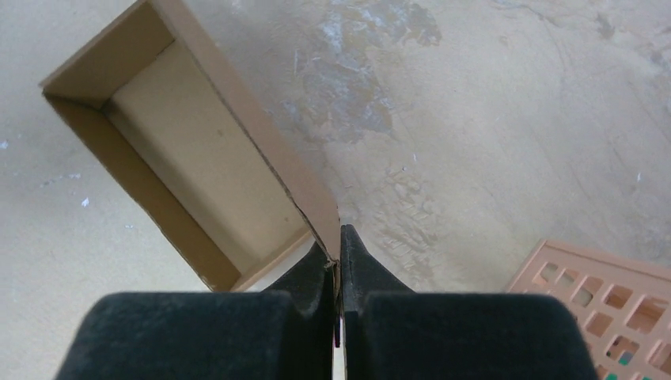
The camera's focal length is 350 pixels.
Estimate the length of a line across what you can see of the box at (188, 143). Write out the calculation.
Actual size ≈ 18.2 cm
Edges: (100, 33), (281, 259)
Size in pixels = √((281 − 100)² + (259 − 33)²) = 290 px
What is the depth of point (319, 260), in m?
0.10
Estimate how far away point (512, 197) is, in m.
0.29
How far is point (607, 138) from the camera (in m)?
0.30
